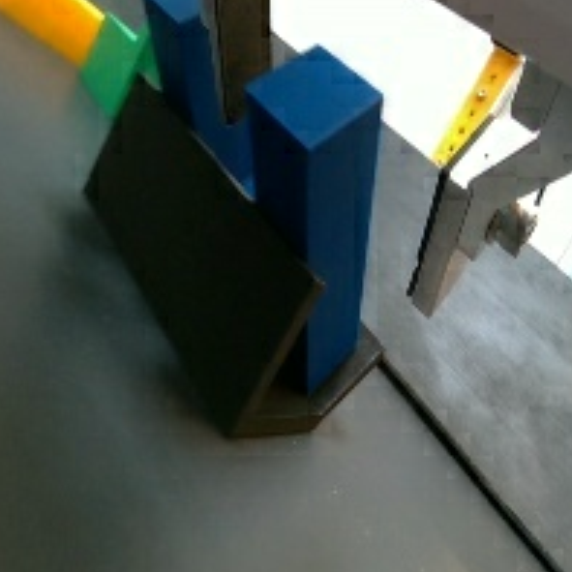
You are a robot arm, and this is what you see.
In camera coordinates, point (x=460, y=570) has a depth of 0.199m.
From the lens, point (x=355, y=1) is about 0.688m away.
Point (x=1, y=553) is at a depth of 0.078m.
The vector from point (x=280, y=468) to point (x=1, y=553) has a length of 0.093m.
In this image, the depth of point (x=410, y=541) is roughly 0.186m.
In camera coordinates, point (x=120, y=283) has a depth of 0.173m.
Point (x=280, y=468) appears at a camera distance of 0.158m.
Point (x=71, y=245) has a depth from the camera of 0.167m.
